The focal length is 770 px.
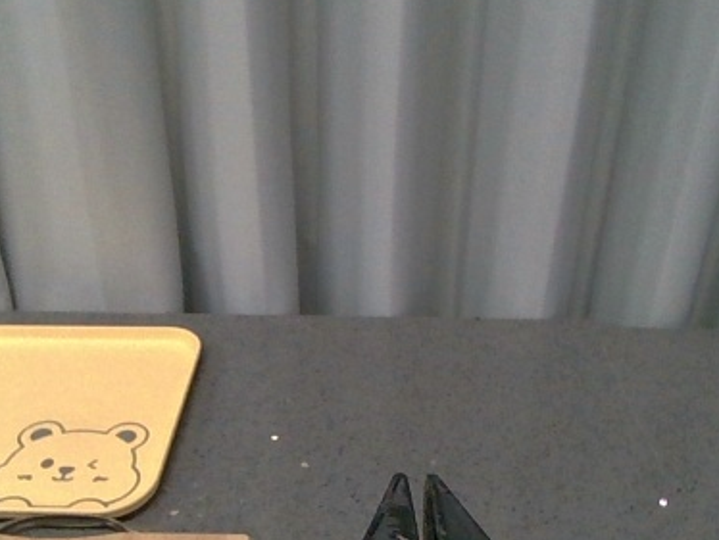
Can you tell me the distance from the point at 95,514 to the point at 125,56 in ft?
1.183

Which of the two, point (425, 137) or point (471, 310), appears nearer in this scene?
point (425, 137)

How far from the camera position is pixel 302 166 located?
0.702 m

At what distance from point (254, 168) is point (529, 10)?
258 millimetres

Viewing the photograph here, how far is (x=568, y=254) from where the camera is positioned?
717 millimetres

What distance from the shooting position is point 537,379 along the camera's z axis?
0.638 meters

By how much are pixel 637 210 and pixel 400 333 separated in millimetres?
242

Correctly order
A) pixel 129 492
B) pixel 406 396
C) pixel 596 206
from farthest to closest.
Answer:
pixel 596 206
pixel 406 396
pixel 129 492

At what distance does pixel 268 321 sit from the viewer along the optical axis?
72.1cm

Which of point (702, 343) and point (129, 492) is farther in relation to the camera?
point (702, 343)

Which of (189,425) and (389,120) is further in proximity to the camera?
(389,120)

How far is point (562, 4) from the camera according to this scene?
0.611 m

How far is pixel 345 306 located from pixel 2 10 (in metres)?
0.390

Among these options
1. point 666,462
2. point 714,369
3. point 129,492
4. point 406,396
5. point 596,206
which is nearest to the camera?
point 129,492

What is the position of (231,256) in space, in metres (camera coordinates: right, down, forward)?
(-0.119, -0.012, 0.715)

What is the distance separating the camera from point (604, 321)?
0.761 metres

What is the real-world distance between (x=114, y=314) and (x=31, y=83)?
220 millimetres

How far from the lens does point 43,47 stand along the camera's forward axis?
0.604 metres

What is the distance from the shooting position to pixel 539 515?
49.1 cm

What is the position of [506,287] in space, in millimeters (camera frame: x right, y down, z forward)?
(138, 17, 729)

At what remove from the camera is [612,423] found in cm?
58.4

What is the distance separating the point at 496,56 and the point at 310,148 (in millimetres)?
178

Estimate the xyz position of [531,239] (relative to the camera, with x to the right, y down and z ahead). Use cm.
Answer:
(15.5, -2.7, 70.1)
